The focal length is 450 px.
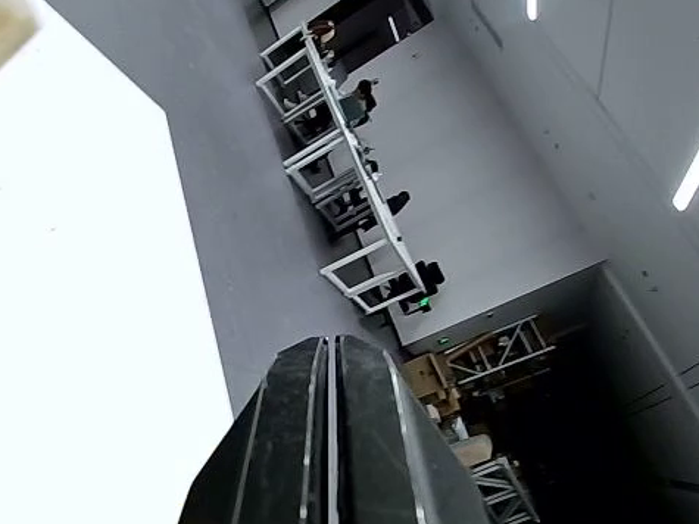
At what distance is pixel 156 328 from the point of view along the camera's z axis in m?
0.430

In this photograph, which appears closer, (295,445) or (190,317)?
(295,445)

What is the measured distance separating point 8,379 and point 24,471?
0.198 feet

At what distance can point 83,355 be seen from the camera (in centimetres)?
33.6

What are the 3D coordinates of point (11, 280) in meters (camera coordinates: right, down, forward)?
(-0.243, 0.013, 0.315)

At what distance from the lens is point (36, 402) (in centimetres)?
28.2

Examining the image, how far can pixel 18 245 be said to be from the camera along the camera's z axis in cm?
33.7

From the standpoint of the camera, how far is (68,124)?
1.546ft

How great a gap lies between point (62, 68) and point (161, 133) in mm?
155

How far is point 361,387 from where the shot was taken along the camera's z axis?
0.070 m

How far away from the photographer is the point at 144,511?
1.019ft

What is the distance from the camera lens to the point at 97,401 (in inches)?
12.84

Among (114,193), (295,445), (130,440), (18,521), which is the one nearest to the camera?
(295,445)

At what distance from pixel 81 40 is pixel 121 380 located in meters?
0.459

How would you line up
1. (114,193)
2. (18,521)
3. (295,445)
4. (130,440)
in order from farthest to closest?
(114,193), (130,440), (18,521), (295,445)

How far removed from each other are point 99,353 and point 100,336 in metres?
0.017

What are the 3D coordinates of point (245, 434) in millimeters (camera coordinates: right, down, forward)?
(-16, 26, 64)

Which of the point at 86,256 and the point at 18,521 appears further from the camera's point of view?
the point at 86,256

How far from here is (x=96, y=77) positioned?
0.574 m

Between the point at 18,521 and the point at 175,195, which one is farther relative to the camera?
the point at 175,195

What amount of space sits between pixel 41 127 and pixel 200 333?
0.246 m

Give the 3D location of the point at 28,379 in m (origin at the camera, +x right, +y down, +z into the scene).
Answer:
(-0.215, 0.078, 0.286)

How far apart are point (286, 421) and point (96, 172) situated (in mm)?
494
